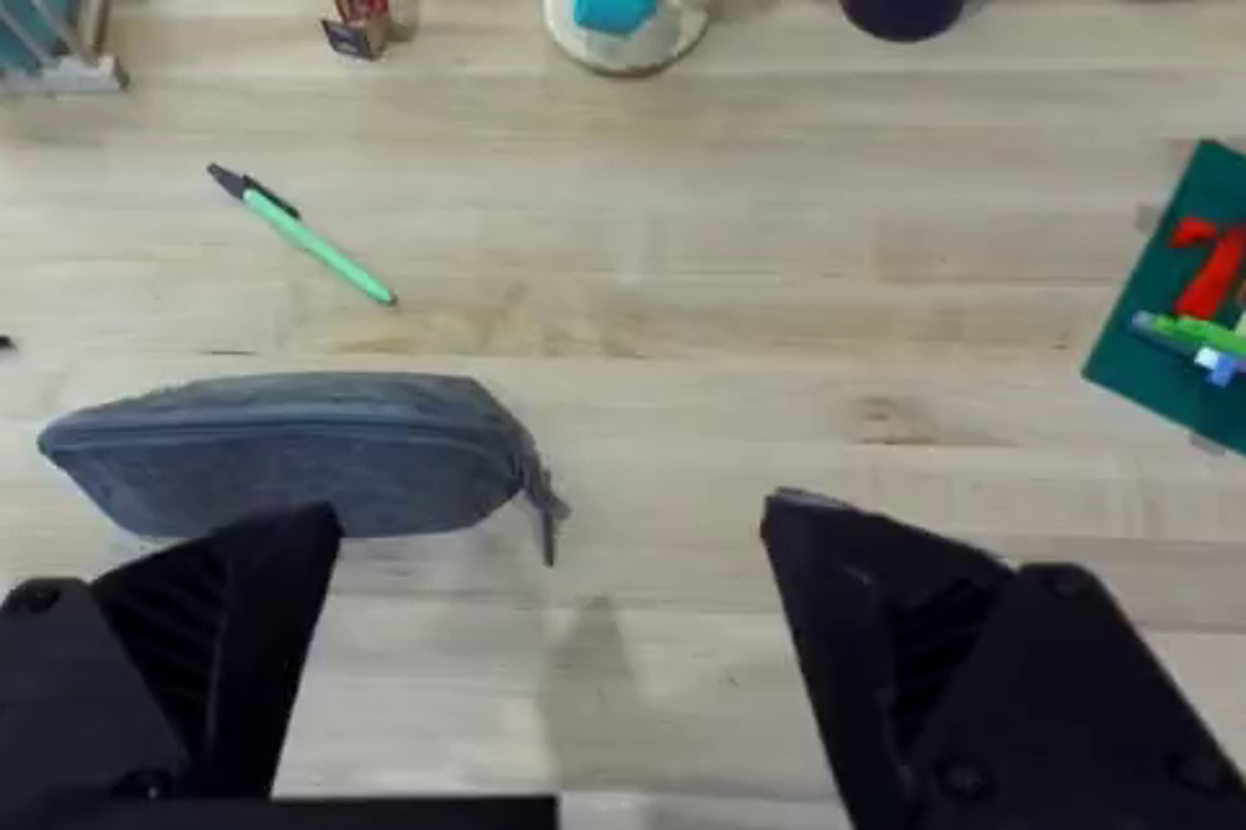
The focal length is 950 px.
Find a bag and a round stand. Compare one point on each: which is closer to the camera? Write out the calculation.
Bag: at (404, 448), depth ≈ 42.9 cm
Round stand: at (639, 53), depth ≈ 55.9 cm
Comparison: 42.9 < 55.9
Closer to the camera: bag
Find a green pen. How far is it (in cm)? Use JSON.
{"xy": [241, 184], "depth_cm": 56.1}
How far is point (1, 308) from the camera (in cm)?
56.2
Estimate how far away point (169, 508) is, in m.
0.468
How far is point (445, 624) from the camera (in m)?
0.491
